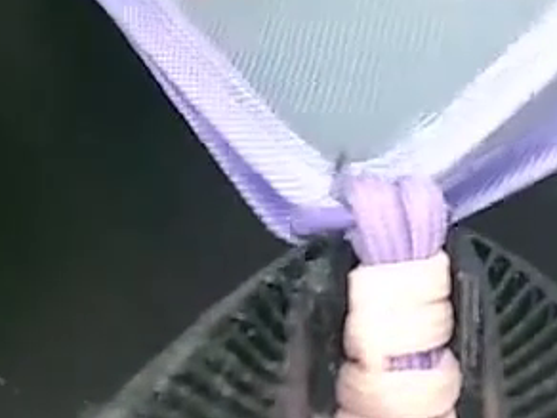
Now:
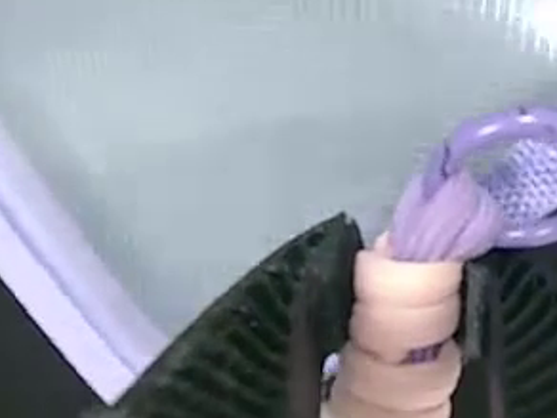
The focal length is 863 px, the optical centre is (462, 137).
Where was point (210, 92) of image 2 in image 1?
hidden
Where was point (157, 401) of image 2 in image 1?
on the gripper
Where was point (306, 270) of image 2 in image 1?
on the gripper
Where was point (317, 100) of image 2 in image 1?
hidden
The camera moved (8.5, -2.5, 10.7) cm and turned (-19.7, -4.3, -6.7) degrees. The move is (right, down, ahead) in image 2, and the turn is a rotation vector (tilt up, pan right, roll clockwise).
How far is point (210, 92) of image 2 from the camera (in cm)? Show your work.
Same point in image 1: hidden, so can't triangulate
Depth by eye ≈ 19.2 cm
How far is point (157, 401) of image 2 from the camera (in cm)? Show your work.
Same point in image 1: it moves with the camera, so can't triangulate
Depth by eye ≈ 9.4 cm
